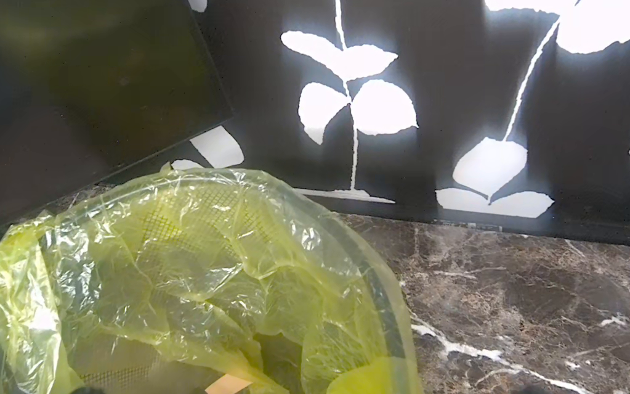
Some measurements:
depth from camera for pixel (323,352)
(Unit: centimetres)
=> ~30.5 cm.
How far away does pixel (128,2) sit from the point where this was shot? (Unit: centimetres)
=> ~28.8 cm.
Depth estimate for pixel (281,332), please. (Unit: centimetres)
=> ~37.1 cm.
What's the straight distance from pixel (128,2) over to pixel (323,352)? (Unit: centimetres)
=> ~27.4 cm.
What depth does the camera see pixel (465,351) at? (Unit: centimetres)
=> ~45.5 cm.
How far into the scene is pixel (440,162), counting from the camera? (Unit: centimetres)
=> ~52.2 cm.
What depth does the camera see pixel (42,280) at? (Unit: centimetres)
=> ~23.7 cm.
